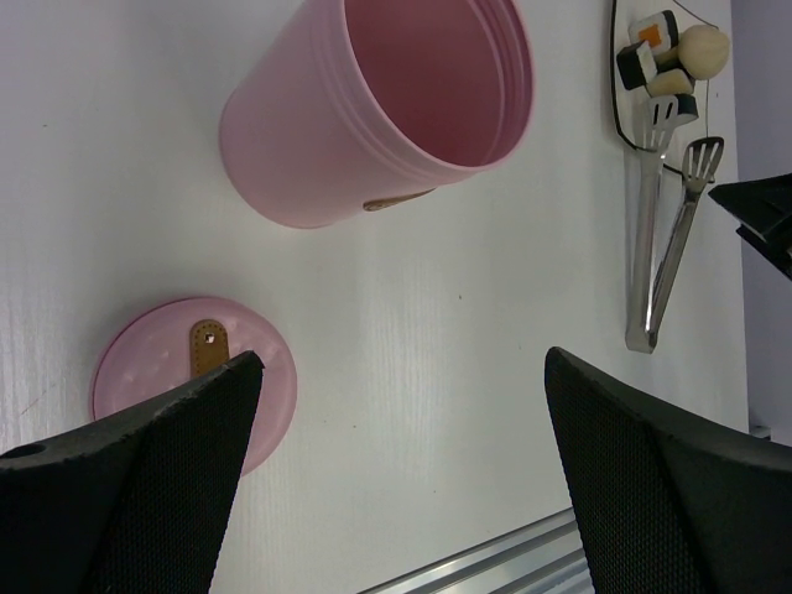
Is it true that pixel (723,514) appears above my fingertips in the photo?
No.
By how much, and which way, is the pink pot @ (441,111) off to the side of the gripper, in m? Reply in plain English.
With respect to the gripper tips, the lateral displacement of the pink pot @ (441,111) is 0.024 meters to the right.
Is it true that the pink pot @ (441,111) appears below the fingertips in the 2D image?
No.
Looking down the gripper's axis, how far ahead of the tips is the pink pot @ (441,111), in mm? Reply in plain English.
Measured along the approach axis, the fingertips are short of the pink pot @ (441,111) by 176 millimeters.
